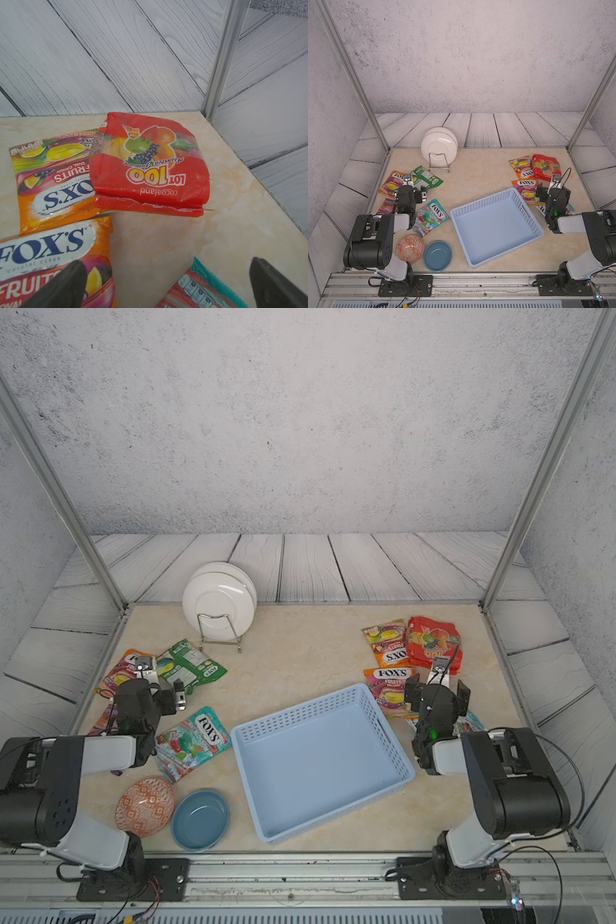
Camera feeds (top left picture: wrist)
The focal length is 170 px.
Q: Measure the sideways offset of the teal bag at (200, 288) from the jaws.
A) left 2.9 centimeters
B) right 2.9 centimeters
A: B)
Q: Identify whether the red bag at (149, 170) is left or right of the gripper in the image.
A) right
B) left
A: B)
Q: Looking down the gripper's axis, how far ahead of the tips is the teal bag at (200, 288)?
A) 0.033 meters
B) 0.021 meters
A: A)
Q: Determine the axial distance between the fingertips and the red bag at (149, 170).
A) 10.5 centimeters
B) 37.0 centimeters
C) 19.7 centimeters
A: A)
